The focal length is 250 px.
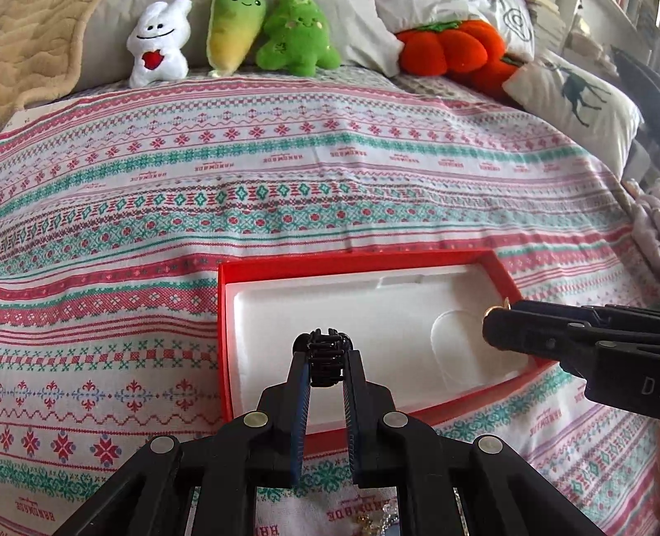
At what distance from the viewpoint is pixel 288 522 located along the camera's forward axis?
118mm

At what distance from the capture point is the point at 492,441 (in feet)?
0.201

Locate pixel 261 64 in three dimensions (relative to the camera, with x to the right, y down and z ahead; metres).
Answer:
(-0.129, -0.399, 0.452)

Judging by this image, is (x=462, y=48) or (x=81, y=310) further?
(x=462, y=48)

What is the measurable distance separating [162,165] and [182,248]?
5.56 inches

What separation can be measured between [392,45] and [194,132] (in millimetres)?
592

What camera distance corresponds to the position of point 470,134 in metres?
0.387

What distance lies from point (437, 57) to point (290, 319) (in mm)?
765

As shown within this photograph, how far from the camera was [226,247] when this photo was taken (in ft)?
0.692

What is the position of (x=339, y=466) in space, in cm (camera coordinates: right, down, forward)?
(0.5, 10.5, 14.2)

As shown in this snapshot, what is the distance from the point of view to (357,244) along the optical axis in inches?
9.40

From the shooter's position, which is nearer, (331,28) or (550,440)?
(550,440)

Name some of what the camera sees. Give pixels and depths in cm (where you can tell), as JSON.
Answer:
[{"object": "black beaded bracelet", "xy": [324, 354]}, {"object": "red box", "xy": [264, 268], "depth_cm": 16.0}, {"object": "empty white foam insert", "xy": [371, 322], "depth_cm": 16.6}, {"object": "white deer pillow", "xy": [578, 95]}]

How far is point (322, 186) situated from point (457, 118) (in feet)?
1.011

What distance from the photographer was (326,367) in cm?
11.3

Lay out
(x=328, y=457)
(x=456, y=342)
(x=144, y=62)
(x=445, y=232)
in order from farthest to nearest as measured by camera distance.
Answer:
(x=144, y=62) > (x=445, y=232) > (x=456, y=342) > (x=328, y=457)

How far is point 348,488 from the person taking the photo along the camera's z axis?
13.5 cm

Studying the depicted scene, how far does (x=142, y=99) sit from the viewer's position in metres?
0.288
